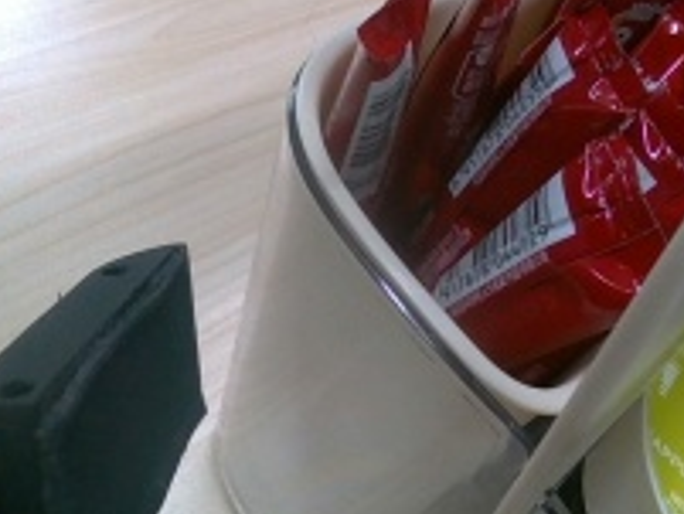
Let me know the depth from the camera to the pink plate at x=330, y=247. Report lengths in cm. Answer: This image doesn't seem to have a pink plate in it.
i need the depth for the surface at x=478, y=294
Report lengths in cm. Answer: Looks like 12.0 centimetres.
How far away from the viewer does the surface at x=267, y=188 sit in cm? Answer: 28.7 centimetres, roughly.
